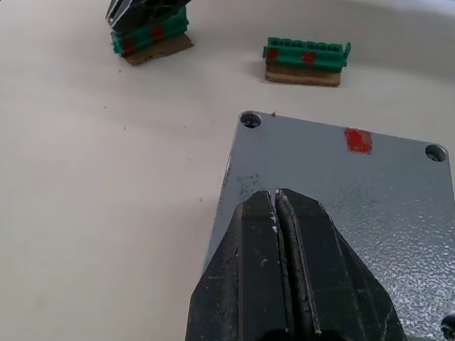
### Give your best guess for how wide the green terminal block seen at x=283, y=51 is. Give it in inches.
0.5 inches

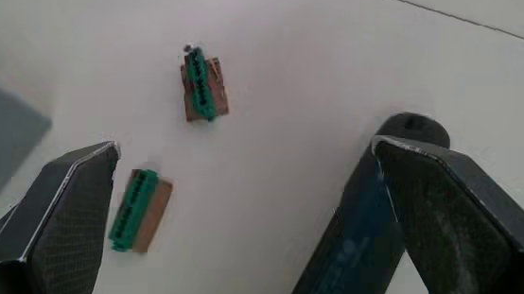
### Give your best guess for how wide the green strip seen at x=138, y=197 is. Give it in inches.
0.5 inches

